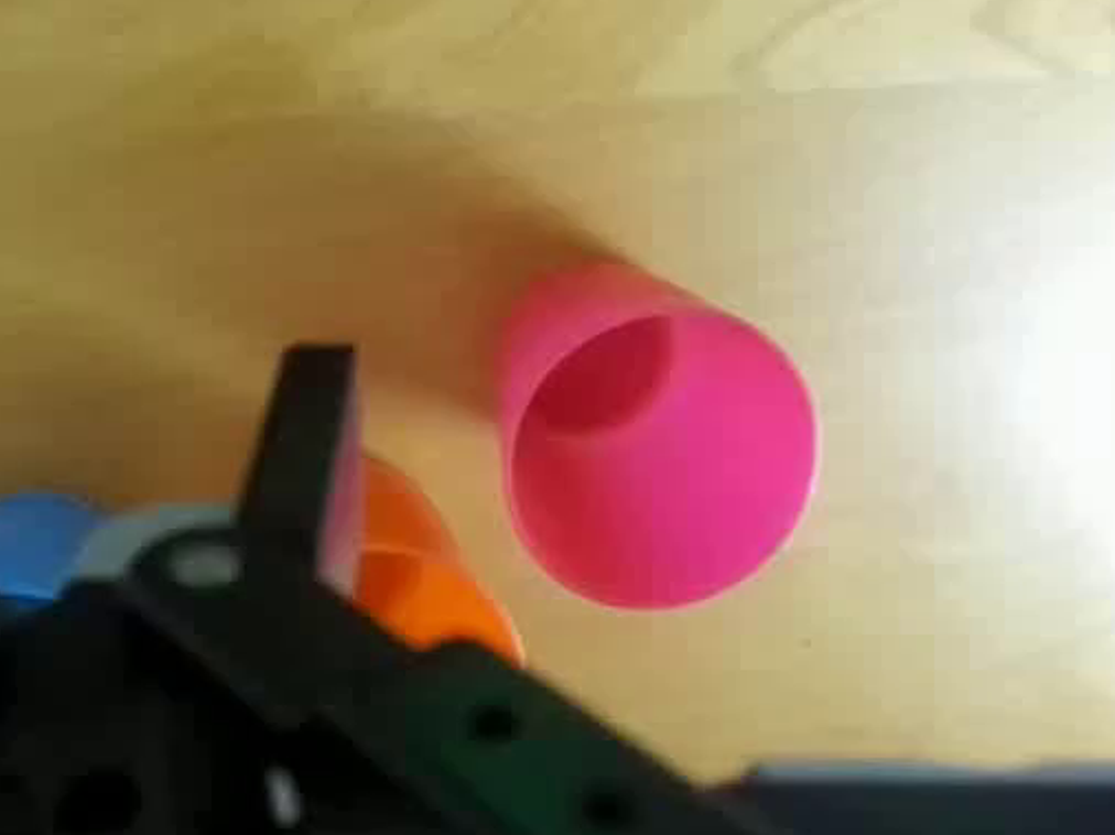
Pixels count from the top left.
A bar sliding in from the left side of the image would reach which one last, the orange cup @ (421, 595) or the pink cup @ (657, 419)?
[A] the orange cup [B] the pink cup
B
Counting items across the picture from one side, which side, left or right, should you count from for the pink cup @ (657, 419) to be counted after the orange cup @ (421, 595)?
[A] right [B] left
B
